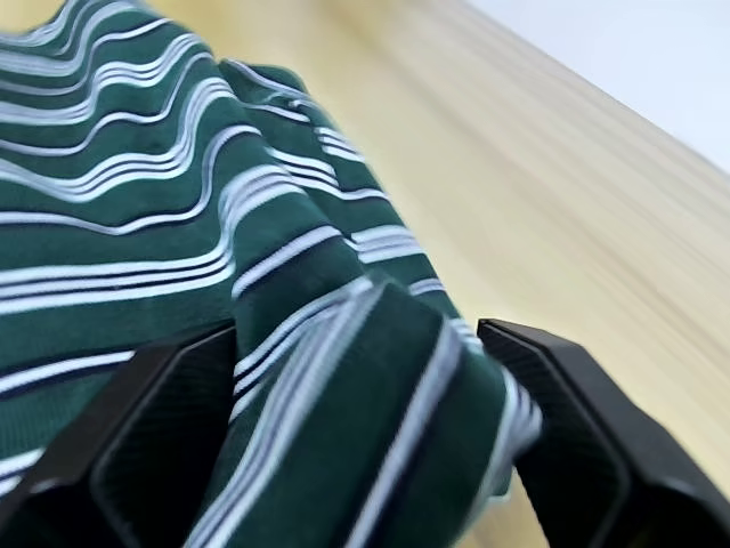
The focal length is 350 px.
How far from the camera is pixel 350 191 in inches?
6.00

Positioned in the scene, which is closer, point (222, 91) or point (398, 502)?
point (398, 502)

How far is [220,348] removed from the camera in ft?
0.262

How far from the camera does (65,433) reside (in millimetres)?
55

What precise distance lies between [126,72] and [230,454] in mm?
185

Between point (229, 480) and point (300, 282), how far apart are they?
4.6 cm

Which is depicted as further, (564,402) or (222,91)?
(222,91)

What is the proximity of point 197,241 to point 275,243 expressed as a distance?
40 mm

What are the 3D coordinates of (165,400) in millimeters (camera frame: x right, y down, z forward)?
(-36, 19, 63)

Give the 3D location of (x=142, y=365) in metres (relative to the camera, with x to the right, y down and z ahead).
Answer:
(-0.043, 0.014, 0.067)

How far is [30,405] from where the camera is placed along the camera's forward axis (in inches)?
3.21

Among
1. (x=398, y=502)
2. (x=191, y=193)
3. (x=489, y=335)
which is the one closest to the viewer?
(x=398, y=502)

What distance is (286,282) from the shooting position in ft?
0.293

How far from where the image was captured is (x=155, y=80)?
0.513ft

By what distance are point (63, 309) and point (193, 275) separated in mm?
33

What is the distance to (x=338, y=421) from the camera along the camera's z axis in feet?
0.202

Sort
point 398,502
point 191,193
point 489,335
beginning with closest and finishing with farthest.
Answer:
point 398,502 < point 489,335 < point 191,193

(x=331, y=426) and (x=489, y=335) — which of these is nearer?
(x=331, y=426)

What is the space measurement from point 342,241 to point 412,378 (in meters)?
0.048

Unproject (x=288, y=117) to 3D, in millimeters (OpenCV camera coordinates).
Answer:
(-38, -87, 169)

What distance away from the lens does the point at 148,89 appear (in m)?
0.156

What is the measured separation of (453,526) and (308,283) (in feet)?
0.197

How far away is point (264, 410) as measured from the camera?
0.072 meters
